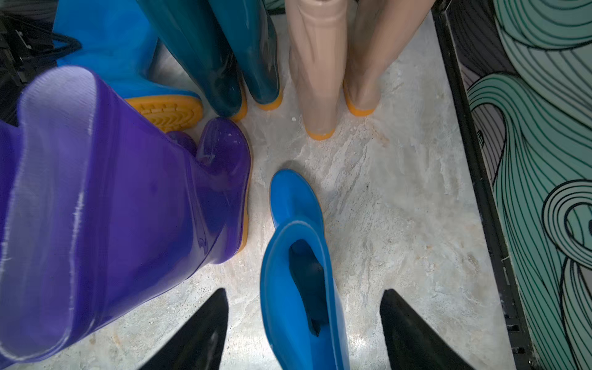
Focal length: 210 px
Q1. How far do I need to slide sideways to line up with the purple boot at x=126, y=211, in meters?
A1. Left: 0.121 m.

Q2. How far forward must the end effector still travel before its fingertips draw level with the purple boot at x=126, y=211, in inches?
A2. ~2.2 in.

